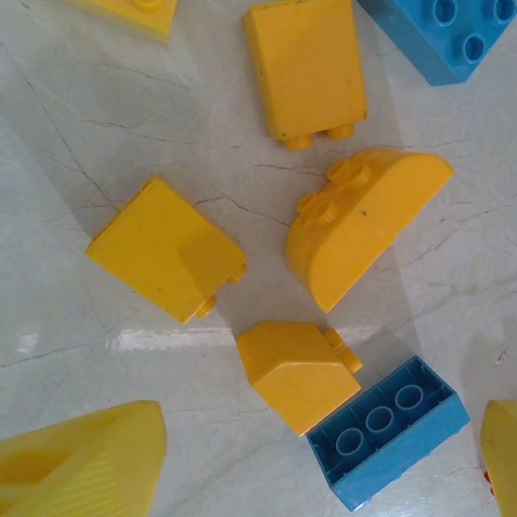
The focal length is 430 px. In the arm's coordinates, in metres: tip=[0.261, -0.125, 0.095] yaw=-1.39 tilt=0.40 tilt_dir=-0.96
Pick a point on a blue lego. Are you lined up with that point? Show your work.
Blue lego: at (397, 428)
Spot straight below the gripper: (248, 299)
Error right in the image: about 0.054 m
Error up in the image: about -0.059 m
Image right, in the arm's axes = (cos(yaw), sin(yaw)) = (cos(-1.39), sin(-1.39)) = (0.180, -0.984)
Image up, in the arm's axes = (-sin(yaw), cos(yaw)) = (0.984, 0.180)
Move = error right * image right + error up * image up = 0.054 * (0.180, -0.984) + (-0.059) * (0.984, 0.180) = (-0.048, -0.064) m
Goal = tip + move = (0.261, -0.125) + (-0.048, -0.064) = (0.213, -0.189) m
Length of the move = sqrt((-0.048)^2 + (-0.064)^2) = 0.080 m
Lined up (within 0.02 m)? 0.080 >= 0.02, so no
